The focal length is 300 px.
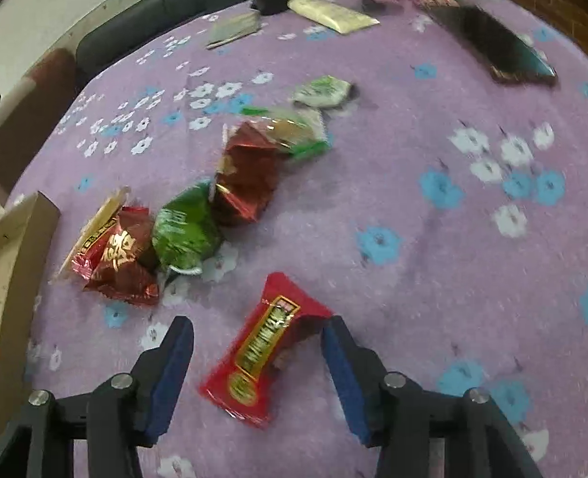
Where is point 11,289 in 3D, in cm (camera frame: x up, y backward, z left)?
(-4.3, -16.7, 24.2)

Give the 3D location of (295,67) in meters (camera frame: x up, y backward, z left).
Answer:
(0.162, -0.249, -0.006)

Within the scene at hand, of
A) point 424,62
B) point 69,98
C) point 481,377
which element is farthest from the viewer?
point 69,98

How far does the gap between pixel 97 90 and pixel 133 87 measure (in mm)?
188

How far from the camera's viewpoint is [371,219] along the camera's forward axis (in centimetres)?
15.0

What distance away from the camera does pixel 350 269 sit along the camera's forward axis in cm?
14.0

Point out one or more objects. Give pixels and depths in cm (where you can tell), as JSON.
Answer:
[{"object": "phone", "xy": [497, 44]}, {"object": "red snack bar", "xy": [268, 345], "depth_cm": 11.4}, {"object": "purple flowered cloth", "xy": [477, 218], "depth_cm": 13.3}, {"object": "small green packet", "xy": [322, 92], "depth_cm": 19.8}, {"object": "cream packet", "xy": [333, 15], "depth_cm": 27.5}]

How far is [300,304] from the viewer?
0.121m

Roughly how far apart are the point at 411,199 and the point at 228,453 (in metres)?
0.154

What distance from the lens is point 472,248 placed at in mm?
126

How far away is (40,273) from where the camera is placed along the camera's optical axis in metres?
0.211

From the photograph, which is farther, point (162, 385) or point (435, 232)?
point (435, 232)

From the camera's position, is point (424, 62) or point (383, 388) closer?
point (383, 388)

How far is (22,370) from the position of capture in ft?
0.510

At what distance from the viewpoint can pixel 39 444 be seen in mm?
37

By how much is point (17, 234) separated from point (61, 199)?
3.56 inches

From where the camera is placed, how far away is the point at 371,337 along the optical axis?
121 mm

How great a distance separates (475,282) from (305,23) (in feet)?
1.191
